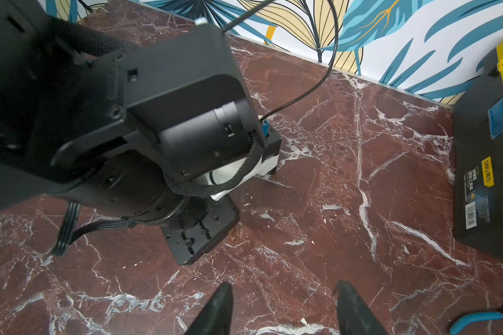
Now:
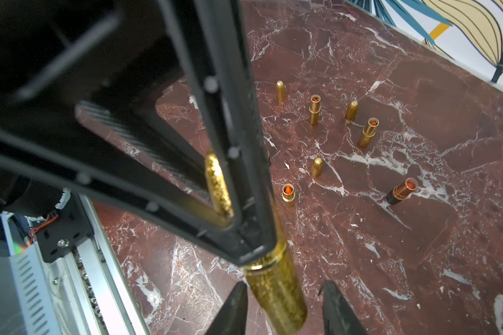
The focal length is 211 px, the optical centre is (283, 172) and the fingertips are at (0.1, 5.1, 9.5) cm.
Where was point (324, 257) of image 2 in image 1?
[228, 244]
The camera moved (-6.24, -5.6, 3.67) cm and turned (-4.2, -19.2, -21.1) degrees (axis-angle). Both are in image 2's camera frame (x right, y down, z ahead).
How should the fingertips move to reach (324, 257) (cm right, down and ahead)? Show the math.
Same point in image 1: (228, 244)
Lens distortion: small
Corrected for the turn = (228, 244) rotated by (4.2, 19.2, 21.1) degrees = (281, 214)
Parallax in x = 281 - 324 = -43 px
Pixels from centre = 281 - 283 = -2 px
Depth = (focal length * move right - pixels from centre * move ahead) / parallax = (211 * (-6.24) - (-2) * 3.67) / (-43) = (-1316.64 - (-7.34)) / (-43) = -1309.3 / (-43) = 30.4 cm
Right of the camera ≈ 6.0 cm
Down from the camera ≈ 11.5 cm
From the fingertips = (right, down, depth) - fingertips = (6.0, 11.5, 30.4) - (0.1, 5.1, 9.5) = (5.9, 6.4, 20.9) cm
Between the fingers? no
